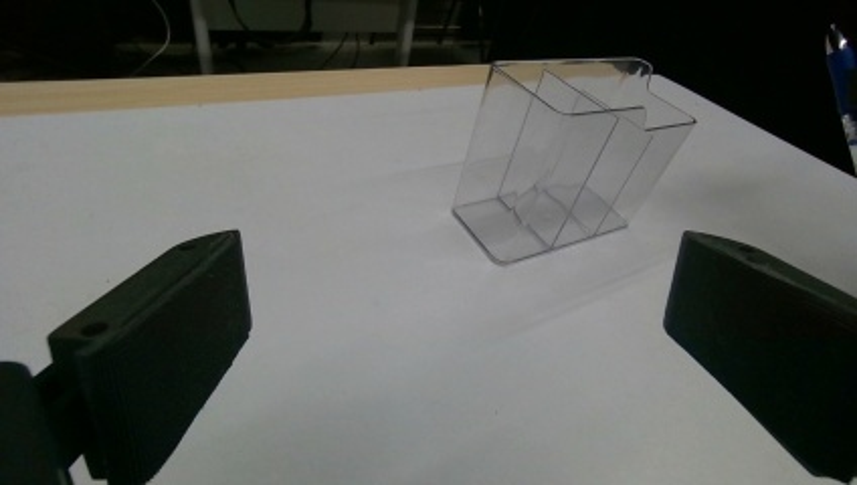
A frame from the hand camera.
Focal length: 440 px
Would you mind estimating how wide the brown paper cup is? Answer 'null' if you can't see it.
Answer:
null
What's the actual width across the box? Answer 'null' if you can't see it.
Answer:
13.1cm
